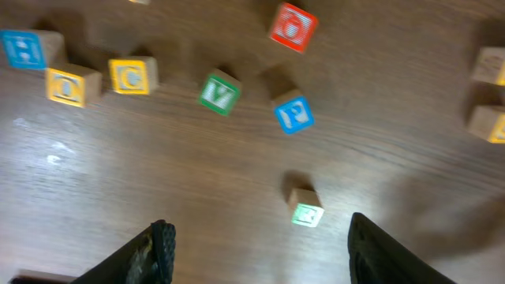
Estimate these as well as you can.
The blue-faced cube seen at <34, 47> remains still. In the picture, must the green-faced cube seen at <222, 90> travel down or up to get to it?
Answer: up
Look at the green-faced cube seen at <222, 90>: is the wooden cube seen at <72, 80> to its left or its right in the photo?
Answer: left
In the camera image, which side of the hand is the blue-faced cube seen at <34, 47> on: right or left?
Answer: left
